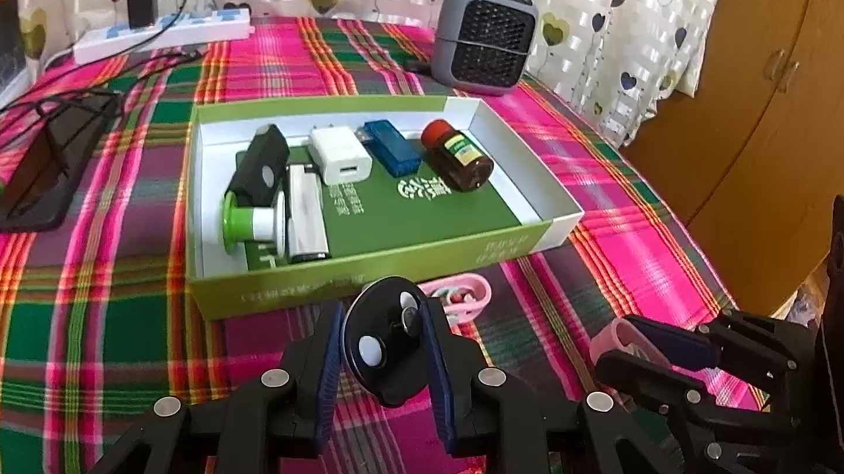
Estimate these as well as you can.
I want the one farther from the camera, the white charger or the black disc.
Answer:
white charger
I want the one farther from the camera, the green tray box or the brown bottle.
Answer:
brown bottle
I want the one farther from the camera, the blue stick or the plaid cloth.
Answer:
blue stick
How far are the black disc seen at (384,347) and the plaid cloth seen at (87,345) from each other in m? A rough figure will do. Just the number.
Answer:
0.15
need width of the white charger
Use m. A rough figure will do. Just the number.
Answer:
0.04
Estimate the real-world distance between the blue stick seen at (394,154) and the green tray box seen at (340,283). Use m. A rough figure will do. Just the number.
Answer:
0.12
